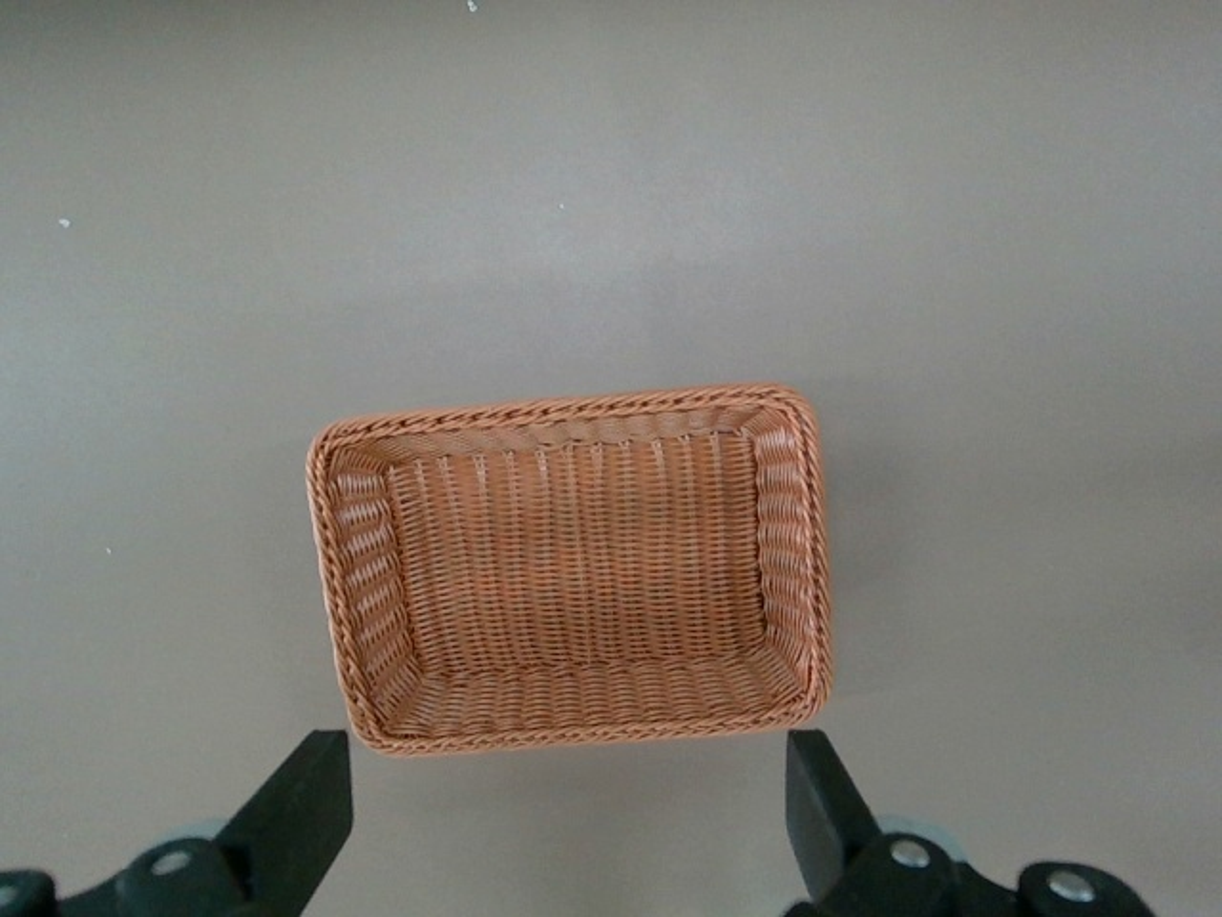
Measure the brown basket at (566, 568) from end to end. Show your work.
Real size ≈ 34.3 cm
Edges: (324, 591), (823, 552)
Apparent size = √((823 − 324)² + (591 − 552)²) = 501 px
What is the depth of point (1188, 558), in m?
0.562
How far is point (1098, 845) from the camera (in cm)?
59.7
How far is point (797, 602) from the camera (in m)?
0.524
